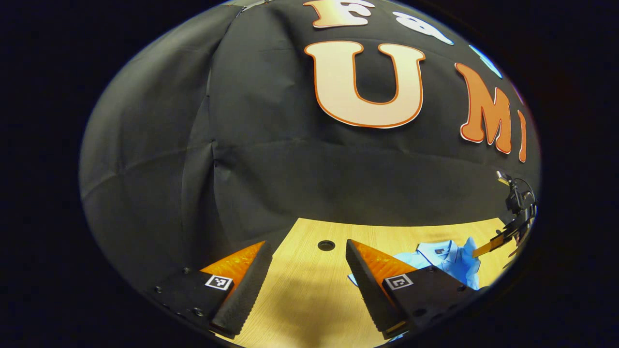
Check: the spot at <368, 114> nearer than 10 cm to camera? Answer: no
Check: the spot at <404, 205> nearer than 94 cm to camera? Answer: yes
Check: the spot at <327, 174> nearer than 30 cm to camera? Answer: no
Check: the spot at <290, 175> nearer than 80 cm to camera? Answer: yes
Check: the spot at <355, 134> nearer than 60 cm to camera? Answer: yes
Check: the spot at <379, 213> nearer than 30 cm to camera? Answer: no
